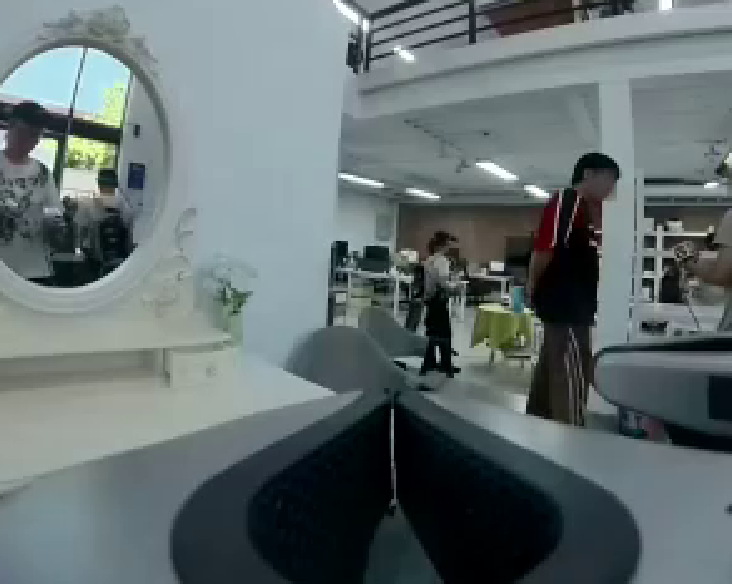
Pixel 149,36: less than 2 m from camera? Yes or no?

Yes

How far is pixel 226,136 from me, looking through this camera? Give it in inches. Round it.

Its depth is about 41 in.

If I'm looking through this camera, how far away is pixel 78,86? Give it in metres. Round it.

Estimated at 0.70 m.

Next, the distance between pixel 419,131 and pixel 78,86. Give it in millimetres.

My estimate is 3838 mm.

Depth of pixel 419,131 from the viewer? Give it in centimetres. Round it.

That's 403 cm.

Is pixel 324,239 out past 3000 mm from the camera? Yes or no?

No

